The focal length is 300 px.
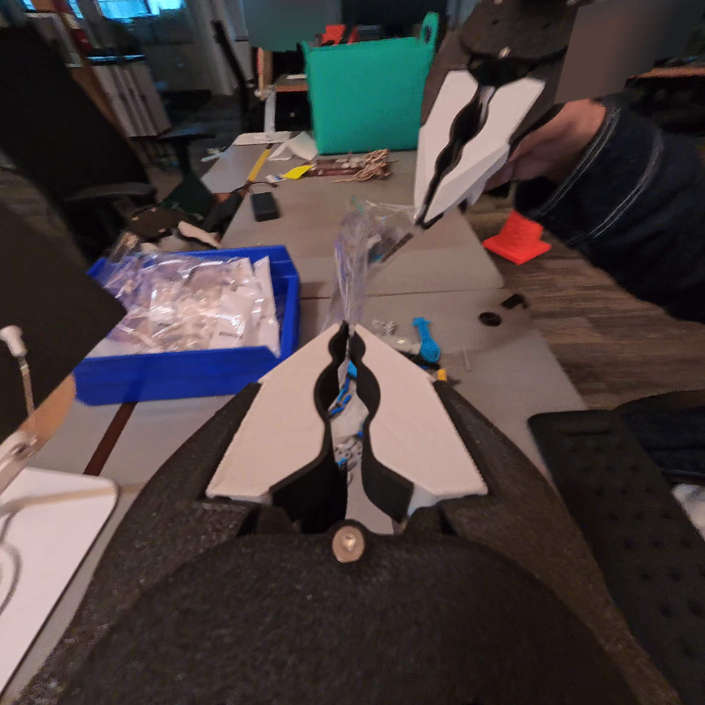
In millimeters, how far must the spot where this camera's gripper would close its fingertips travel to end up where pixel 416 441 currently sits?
87

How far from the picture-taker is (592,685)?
0.038 meters

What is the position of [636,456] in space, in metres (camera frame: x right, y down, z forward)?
(0.296, 0.108, 0.308)

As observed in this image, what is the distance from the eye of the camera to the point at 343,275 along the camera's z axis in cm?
14.1

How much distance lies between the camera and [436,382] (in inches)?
3.75

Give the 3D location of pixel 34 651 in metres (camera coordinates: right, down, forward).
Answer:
(-0.257, 0.242, 0.240)

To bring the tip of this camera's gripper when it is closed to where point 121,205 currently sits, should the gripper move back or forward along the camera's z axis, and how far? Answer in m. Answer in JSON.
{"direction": "forward", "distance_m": 0.400}

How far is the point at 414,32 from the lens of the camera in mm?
4657

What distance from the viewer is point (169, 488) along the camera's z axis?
0.210 feet

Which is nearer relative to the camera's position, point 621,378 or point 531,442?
point 531,442

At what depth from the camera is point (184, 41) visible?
4739 millimetres

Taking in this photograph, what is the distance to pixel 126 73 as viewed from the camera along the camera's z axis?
116.56 inches

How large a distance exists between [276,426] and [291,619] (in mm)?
43

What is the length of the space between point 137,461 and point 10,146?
1037mm

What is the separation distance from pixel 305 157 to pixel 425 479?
1223mm

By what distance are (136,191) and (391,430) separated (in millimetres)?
1035

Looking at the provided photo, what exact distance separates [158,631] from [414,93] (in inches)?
50.02

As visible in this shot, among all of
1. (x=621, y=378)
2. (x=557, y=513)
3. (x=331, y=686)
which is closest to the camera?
(x=331, y=686)

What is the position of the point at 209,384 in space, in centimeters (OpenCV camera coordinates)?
(-17.9, 4.0, 37.2)

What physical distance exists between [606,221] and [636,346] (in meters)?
1.483

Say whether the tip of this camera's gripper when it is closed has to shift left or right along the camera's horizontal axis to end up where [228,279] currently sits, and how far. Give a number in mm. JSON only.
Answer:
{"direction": "left", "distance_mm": 177}

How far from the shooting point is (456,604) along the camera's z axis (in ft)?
0.146

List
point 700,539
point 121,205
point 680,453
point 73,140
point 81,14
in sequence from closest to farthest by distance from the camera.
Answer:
point 700,539 → point 680,453 → point 121,205 → point 73,140 → point 81,14

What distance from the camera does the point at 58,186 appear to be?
0.866 meters

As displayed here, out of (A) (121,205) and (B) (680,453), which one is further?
(A) (121,205)

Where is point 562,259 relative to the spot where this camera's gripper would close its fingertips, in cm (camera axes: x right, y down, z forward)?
(128.2, -55.4, 165.4)
